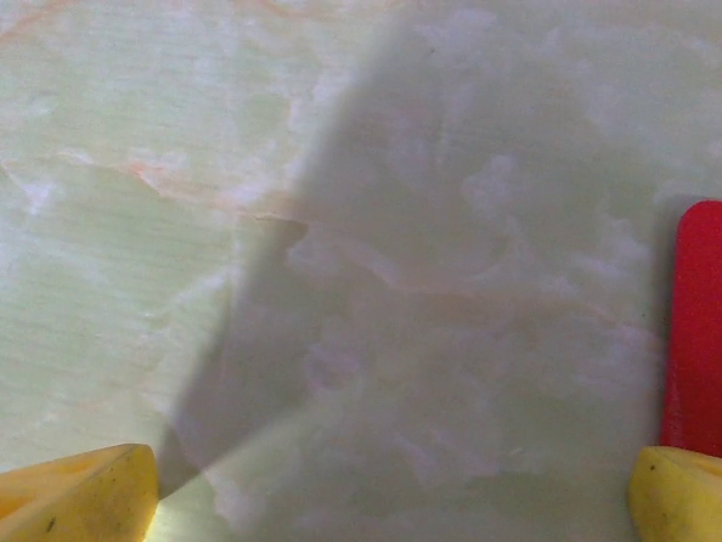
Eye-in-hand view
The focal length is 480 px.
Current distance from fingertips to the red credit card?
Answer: 77 millimetres
